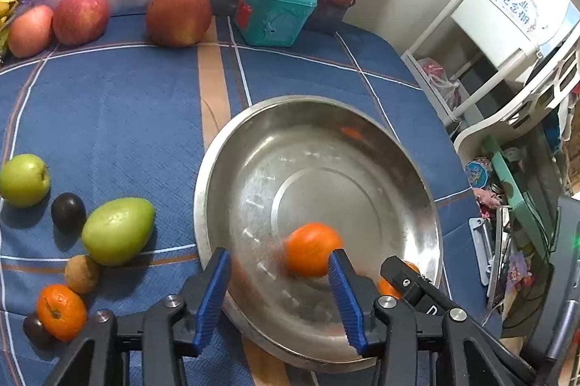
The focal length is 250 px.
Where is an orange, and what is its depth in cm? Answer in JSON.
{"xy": [309, 245], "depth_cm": 16.1}
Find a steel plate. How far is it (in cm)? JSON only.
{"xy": [293, 161], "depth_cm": 22.0}
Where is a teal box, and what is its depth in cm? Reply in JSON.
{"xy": [271, 15], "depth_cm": 23.4}
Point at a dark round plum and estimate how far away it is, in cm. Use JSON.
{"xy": [69, 211], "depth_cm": 12.0}
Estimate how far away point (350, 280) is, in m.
0.09
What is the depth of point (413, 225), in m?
0.23
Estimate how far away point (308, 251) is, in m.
0.16
